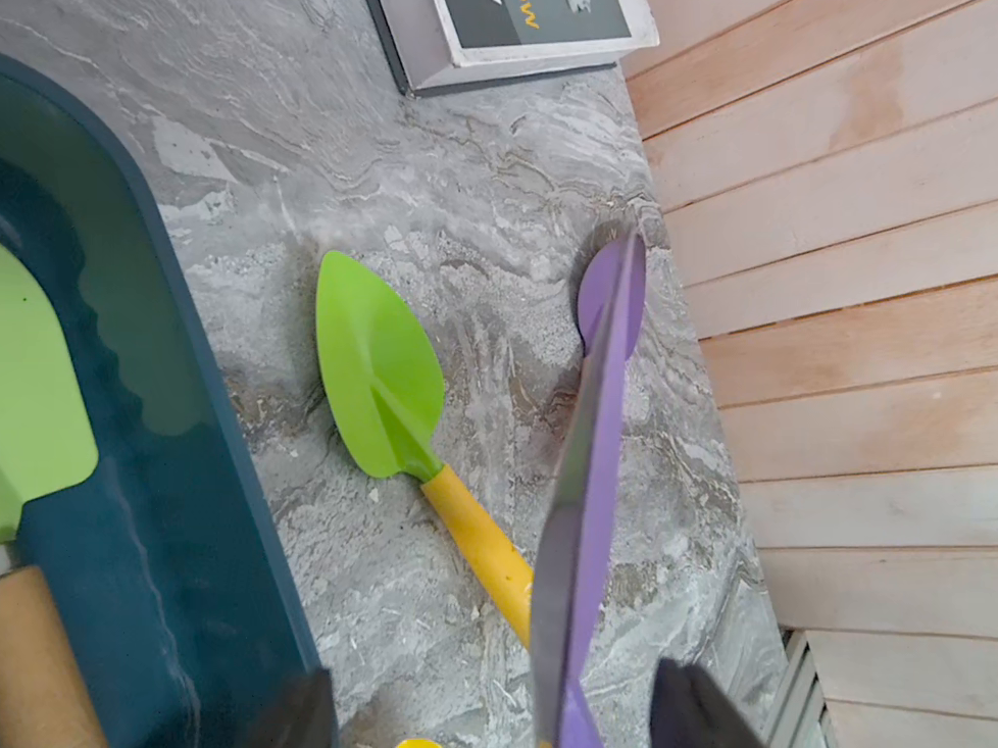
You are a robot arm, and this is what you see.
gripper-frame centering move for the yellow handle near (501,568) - 0.4 cm right, 16.9 cm down.
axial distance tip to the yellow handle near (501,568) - 18.1 cm.
